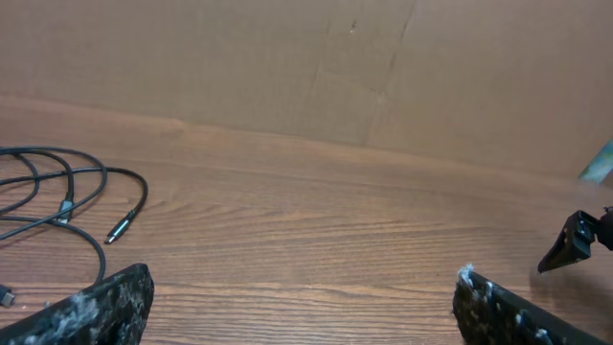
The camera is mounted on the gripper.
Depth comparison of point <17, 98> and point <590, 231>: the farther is point <17, 98>.
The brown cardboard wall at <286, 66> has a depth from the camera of 57.2 cm.
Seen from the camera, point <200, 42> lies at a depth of 52.6 cm.
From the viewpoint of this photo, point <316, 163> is 56.1 cm away.
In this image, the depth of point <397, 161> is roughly 65.5 cm.
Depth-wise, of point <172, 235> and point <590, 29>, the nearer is point <172, 235>.
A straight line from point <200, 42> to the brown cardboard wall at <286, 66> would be 15.3 cm long.
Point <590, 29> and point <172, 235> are 88.5 cm apart.
